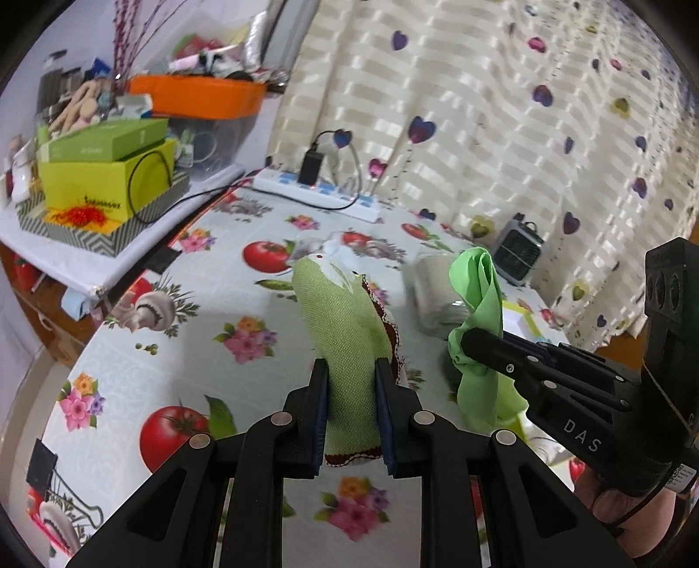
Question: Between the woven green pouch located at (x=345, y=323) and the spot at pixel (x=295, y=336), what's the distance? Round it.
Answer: 16 centimeters

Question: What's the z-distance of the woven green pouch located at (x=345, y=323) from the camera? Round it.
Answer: 11 centimeters

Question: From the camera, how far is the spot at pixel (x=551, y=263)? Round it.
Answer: 63 centimeters

